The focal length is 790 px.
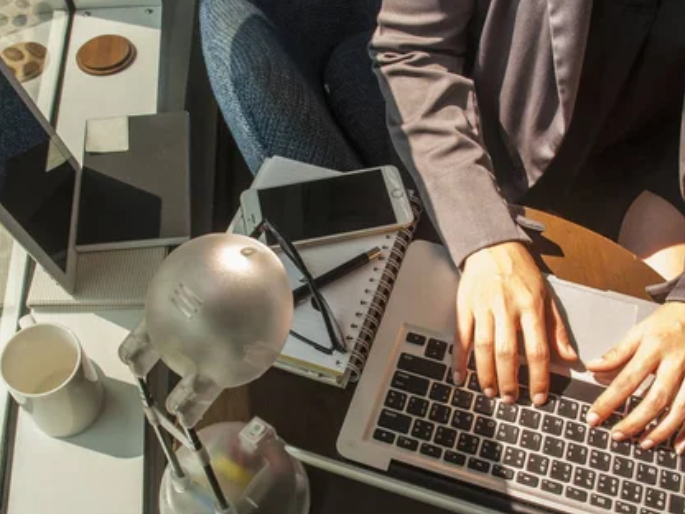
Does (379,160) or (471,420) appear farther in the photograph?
(379,160)

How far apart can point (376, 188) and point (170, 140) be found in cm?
37

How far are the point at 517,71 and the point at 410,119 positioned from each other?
0.17 meters

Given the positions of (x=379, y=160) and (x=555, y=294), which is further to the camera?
(x=379, y=160)

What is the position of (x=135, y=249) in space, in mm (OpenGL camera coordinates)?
(-288, 10, -1102)

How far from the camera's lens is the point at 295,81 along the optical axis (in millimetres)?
1166

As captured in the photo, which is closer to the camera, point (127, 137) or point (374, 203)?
point (374, 203)

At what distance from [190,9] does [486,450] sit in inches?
52.5

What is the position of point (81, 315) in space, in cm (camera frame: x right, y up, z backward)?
(-36, -8, -109)

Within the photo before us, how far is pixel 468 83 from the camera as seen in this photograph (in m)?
1.10

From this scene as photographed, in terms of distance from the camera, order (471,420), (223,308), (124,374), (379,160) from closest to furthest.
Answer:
(223,308) < (471,420) < (124,374) < (379,160)

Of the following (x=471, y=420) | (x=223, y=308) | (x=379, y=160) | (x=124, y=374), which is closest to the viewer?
(x=223, y=308)

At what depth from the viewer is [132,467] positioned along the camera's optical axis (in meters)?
0.99

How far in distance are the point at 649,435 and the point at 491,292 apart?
0.23 metres

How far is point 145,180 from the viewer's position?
45.5 inches

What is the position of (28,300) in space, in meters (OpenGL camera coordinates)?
(-0.42, -0.06, -1.07)

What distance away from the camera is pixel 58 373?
36.6 inches

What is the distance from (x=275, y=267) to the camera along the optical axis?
1.80ft

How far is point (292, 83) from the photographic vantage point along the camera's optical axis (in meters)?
1.15

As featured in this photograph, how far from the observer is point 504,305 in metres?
0.91

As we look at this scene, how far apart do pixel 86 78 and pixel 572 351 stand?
3.15 ft

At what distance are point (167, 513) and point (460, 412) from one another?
330 millimetres

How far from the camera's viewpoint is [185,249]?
552 mm
